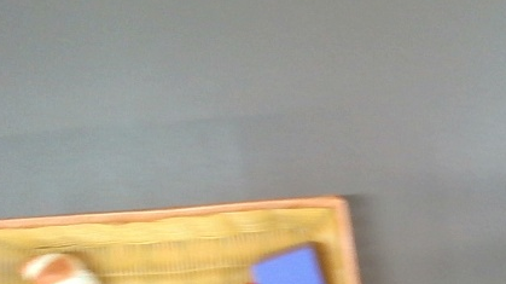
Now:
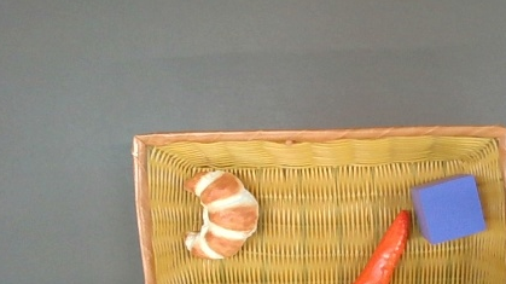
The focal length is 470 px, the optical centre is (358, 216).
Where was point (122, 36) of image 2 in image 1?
out of view
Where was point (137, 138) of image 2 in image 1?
out of view
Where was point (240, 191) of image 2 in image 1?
[74, 274]
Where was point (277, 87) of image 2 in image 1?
[117, 161]
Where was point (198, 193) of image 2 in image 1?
[29, 279]
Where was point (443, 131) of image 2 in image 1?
[275, 204]
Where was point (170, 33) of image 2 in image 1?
[0, 111]
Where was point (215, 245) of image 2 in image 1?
out of view
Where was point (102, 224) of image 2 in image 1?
out of view
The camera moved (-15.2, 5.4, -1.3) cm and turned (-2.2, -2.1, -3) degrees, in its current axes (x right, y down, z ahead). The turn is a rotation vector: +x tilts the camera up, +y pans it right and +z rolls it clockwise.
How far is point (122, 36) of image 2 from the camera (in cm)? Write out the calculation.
In image 1: out of view, so can't triangulate
Estimated depth ≈ 53.0 cm
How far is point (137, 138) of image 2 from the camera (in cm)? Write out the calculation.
In image 1: out of view, so can't triangulate
Estimated depth ≈ 48.3 cm
